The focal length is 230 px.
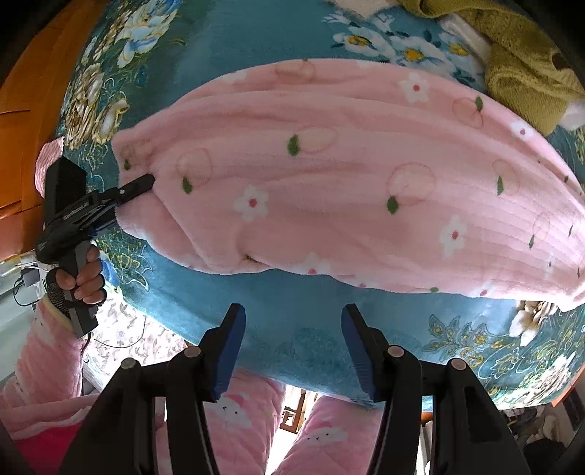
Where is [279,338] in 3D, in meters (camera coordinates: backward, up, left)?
(-0.279, -0.113, 0.017)

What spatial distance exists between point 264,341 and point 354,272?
168mm

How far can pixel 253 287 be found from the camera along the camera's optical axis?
263 mm

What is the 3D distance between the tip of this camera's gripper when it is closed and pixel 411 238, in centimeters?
11.5

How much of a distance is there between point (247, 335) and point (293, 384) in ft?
0.370

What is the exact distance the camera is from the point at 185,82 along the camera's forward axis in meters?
0.202

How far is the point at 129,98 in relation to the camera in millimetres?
220

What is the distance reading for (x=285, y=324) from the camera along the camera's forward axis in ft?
0.885

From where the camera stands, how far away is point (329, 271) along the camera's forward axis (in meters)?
0.193

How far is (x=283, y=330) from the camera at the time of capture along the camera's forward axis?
0.273m

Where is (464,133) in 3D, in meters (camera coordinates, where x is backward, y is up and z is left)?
(-0.137, 0.106, -0.155)

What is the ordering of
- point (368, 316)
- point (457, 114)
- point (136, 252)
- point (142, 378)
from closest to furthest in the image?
point (142, 378) < point (457, 114) < point (368, 316) < point (136, 252)

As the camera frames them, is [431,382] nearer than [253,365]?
Yes

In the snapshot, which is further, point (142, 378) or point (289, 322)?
point (289, 322)

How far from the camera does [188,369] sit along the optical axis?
6.5 centimetres

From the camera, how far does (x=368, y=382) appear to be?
72 millimetres

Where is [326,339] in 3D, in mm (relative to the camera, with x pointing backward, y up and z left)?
(-265, -110, -42)

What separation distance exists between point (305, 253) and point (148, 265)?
255 mm

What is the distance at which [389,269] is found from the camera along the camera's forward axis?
0.598 ft

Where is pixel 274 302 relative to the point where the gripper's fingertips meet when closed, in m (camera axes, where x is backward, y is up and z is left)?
(-0.134, -0.025, 0.022)

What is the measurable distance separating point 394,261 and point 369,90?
16.4 centimetres

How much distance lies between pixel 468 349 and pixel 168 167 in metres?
0.437

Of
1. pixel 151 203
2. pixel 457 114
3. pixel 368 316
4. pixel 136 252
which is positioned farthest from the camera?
pixel 136 252

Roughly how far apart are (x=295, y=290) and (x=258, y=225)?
9.5 centimetres

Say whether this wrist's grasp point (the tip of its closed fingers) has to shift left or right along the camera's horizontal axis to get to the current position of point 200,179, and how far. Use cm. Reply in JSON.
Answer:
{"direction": "left", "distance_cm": 8.5}

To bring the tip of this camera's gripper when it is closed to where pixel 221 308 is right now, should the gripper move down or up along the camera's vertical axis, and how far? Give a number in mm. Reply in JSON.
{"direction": "down", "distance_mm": 40}

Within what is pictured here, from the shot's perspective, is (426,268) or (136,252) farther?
(136,252)
